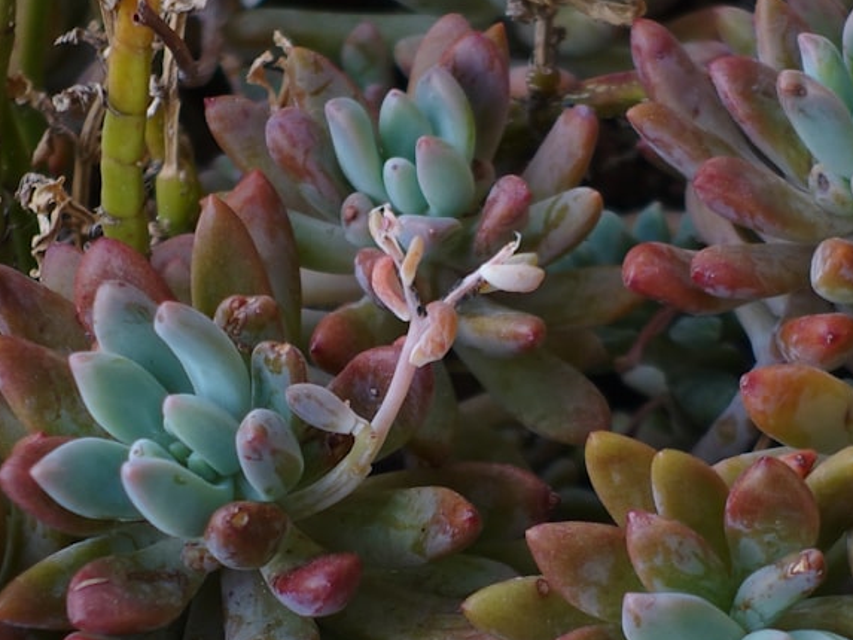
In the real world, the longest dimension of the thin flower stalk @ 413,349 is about 5 cm.
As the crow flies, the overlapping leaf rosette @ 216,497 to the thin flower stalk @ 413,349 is 4 cm.
